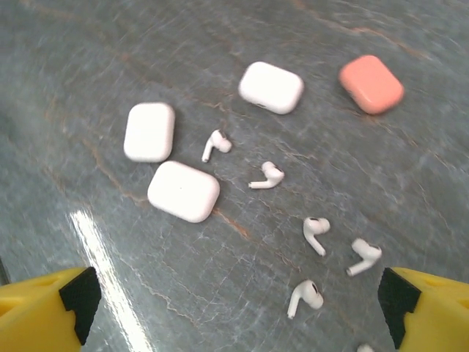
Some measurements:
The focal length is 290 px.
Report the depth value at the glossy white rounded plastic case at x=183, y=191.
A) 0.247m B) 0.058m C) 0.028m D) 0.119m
A) 0.247m

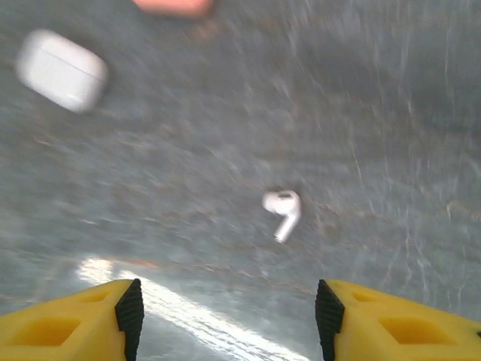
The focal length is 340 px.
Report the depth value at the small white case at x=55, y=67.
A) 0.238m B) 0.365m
A) 0.238m

